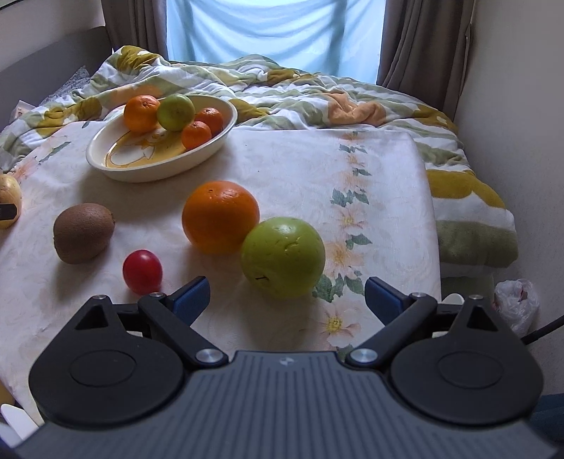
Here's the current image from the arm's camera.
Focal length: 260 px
Q1. Pick the kiwi as your reference: is the green apple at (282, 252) to the left or to the right in the frame?
A1. right

Q2. For the fruit bowl at (128, 156) to reach the green apple, which depth direction relative to the camera is needed: farther or closer?
A2. closer

Q3. Is the green apple narrower than 80 mm or not? (Y/N)
A3. Y

Q4. The fruit bowl at (128, 156) doesn't move. Which way, right or left, does the green apple need to travel in the image to reach it?
A4. left

Q5. If someone dragged the kiwi to the fruit bowl at (128, 156), would that drag bring the object closer to the camera or farther from it?
A5. farther

Q6. Against the green apple, is the fruit bowl at (128, 156) down or up in the picture?
A6. up

